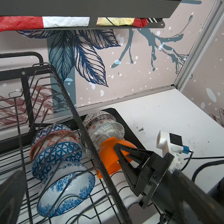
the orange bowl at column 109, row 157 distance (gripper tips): 23.9 cm
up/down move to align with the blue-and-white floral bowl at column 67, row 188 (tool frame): down 19.6 cm
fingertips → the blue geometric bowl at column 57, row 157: 23.2 cm
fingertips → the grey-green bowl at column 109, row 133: 29.2 cm
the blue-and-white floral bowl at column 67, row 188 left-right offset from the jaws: left 5.5 cm
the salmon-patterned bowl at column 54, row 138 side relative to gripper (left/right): left
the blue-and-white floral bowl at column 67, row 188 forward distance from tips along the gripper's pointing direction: 11.5 cm
